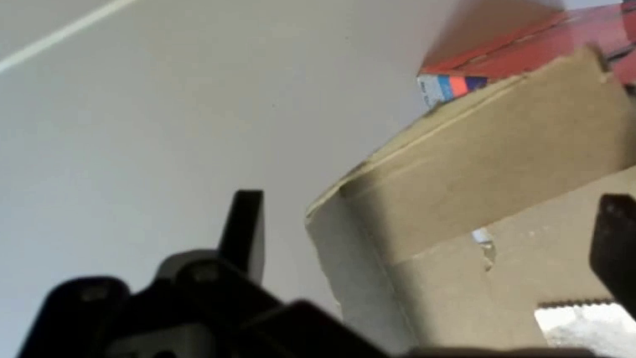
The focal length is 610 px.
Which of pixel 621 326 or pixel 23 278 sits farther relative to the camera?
pixel 23 278

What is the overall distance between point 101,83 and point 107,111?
1.6cm

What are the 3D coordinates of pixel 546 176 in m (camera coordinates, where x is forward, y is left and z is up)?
(0.188, -0.069, 0.001)

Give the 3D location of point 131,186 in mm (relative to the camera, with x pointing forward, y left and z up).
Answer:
(365, 111, -4)

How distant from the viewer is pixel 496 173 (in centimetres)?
19.5

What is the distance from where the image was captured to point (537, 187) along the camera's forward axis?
190mm

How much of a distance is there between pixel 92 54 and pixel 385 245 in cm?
21.7

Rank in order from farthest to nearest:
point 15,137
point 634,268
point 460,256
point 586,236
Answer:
point 15,137
point 460,256
point 586,236
point 634,268

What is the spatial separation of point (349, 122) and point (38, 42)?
184mm

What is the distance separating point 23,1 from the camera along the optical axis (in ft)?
1.097

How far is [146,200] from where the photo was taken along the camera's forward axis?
14.49 inches

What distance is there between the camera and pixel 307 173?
37.6cm

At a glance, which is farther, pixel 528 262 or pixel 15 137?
pixel 15 137

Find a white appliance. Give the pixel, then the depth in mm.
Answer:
[146,120], 358 mm

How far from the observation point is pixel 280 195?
0.377 metres

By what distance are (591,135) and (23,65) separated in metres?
0.300

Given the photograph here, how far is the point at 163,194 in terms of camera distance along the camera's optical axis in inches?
14.50

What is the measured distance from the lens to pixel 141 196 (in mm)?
367
